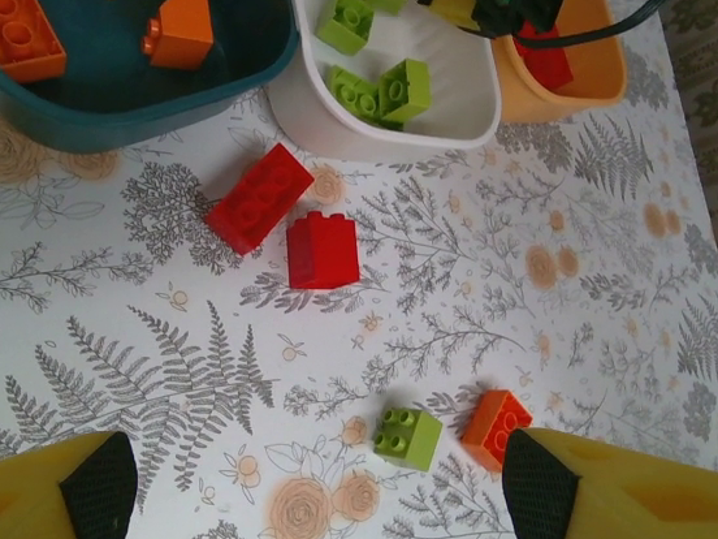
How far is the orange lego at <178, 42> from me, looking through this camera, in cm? About 28 centimetres.
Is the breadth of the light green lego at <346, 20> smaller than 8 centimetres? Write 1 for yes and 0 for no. 1
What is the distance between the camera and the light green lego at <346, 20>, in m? About 0.35 metres.
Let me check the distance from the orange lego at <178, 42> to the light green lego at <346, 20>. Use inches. About 5 inches.
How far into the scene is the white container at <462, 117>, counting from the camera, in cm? About 37 centimetres.
